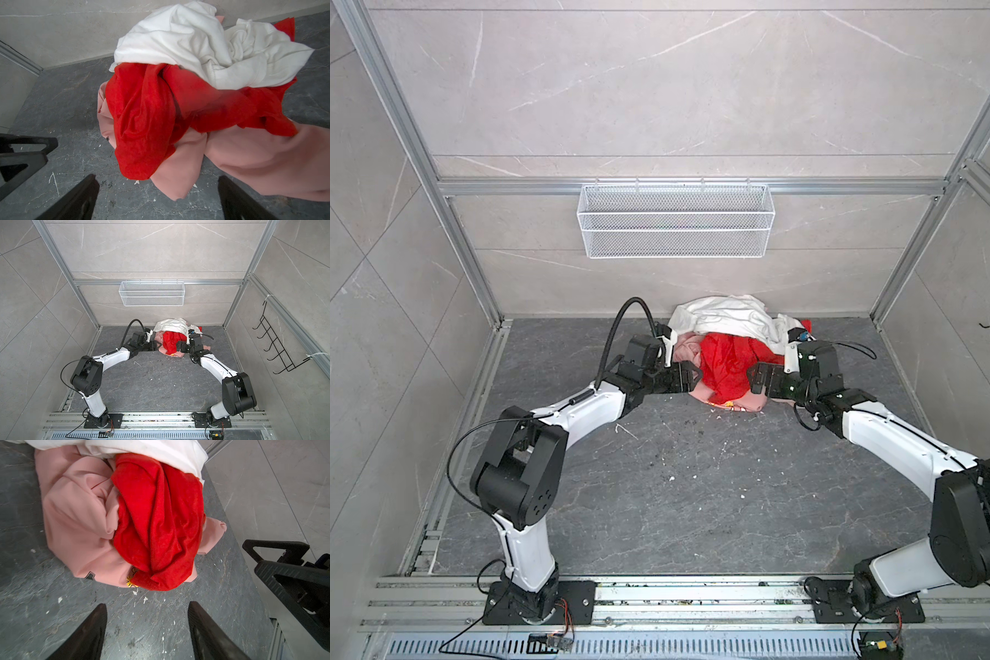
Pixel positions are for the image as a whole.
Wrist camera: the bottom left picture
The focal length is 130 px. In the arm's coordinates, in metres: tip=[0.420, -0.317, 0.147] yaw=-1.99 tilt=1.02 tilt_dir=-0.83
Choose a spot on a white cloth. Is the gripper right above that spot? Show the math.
White cloth: pixel (143, 440)
Where the gripper would land: (98, 608)
Gap right in the picture ≈ -0.006 m, after correcting for the viewing angle (in raw pixels, the point is right of the landing spot)
Gap up in the picture ≈ 0.177 m
Picture right, in the arm's axes = (cos(yaw), sin(yaw)) = (cos(-1.99), sin(-1.99)) = (-0.407, -0.913)
Picture up, in the arm's axes = (-sin(yaw), cos(yaw)) = (0.913, -0.407)
Move = gap right * picture right + gap up * picture up = -0.006 * (-0.407, -0.913) + 0.177 * (0.913, -0.407) = (0.164, -0.067) m
Goal = tip + move = (0.420, -0.317) + (0.164, -0.067) = (0.584, -0.384) m
Distance to move = sqrt(0.164^2 + (-0.067)^2) = 0.177 m
Lined up (within 0.02 m)? 0.177 >= 0.02, so no
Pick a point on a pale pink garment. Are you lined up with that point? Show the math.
Pale pink garment: pixel (74, 523)
Where the gripper would land: (98, 608)
Gap right in the picture ≈ -0.057 m
Gap up in the picture ≈ 0.091 m
Picture right, in the arm's axes = (cos(yaw), sin(yaw)) = (cos(-1.99), sin(-1.99)) = (-0.407, -0.913)
Picture up, in the arm's axes = (-sin(yaw), cos(yaw)) = (0.913, -0.407)
Move = gap right * picture right + gap up * picture up = -0.057 * (-0.407, -0.913) + 0.091 * (0.913, -0.407) = (0.106, 0.015) m
Goal = tip + move = (0.420, -0.317) + (0.106, 0.015) = (0.526, -0.302) m
Distance to move = sqrt(0.106^2 + 0.015^2) = 0.107 m
Lined up (within 0.02 m)? 0.107 >= 0.02, so no
